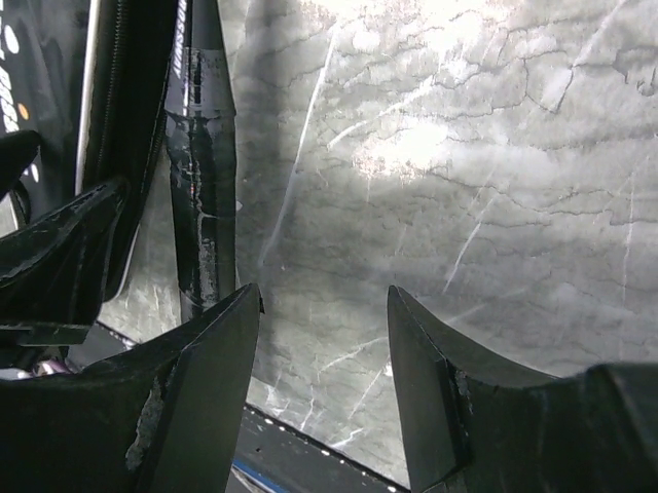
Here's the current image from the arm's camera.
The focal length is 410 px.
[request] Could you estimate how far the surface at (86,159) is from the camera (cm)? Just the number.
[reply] 19.3
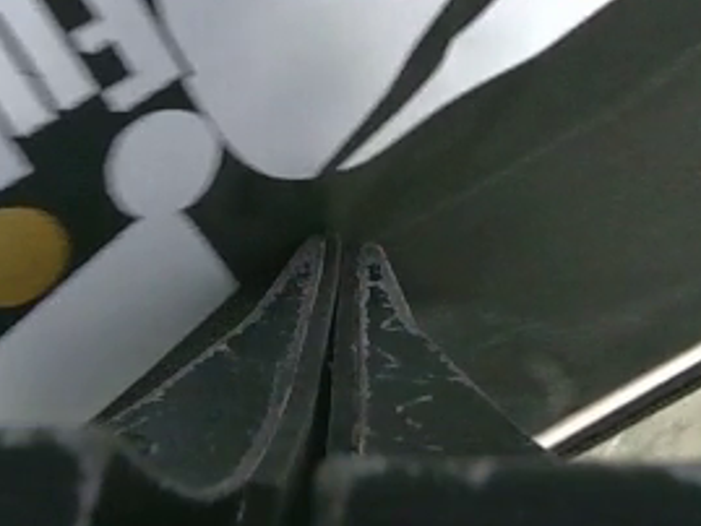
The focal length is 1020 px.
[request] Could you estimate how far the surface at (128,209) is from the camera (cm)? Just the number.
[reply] 14.5
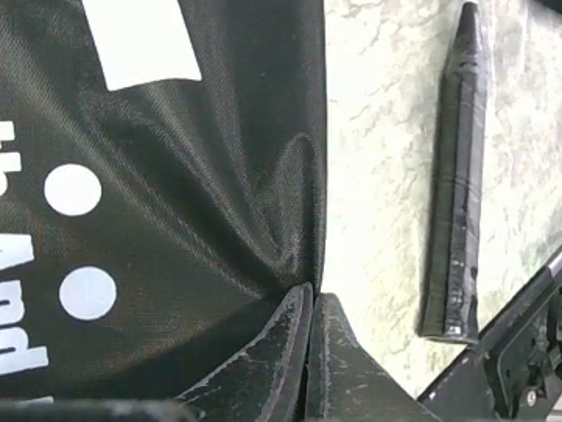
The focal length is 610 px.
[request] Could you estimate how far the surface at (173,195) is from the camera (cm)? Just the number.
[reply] 18.2
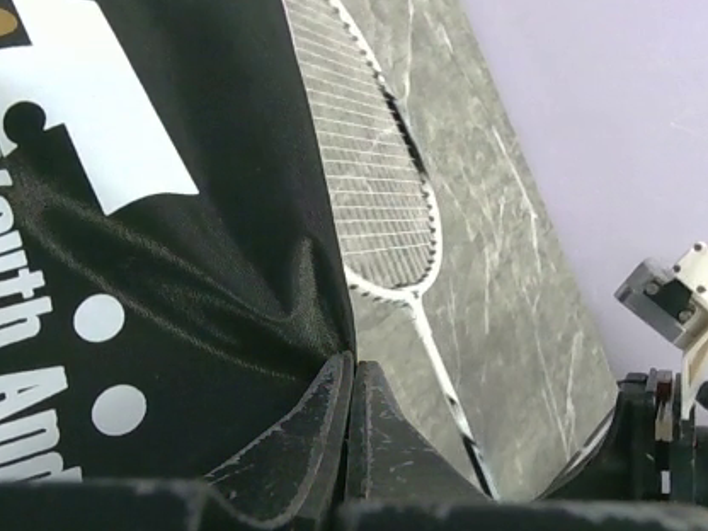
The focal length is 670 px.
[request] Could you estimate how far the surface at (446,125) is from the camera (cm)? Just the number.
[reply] 60.1
